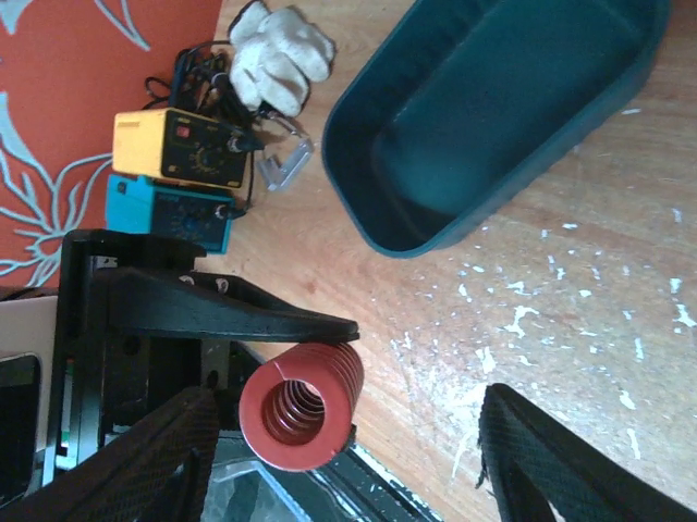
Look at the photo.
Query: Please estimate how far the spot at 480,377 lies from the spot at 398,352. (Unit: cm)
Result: 8.2 cm.
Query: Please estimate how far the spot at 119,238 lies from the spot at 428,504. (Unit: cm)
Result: 34.8 cm.
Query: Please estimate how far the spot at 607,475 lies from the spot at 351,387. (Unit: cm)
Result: 7.0 cm.
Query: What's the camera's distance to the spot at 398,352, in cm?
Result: 40.0 cm.
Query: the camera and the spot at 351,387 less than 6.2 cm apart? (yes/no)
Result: No.
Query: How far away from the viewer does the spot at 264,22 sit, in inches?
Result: 20.9 in.
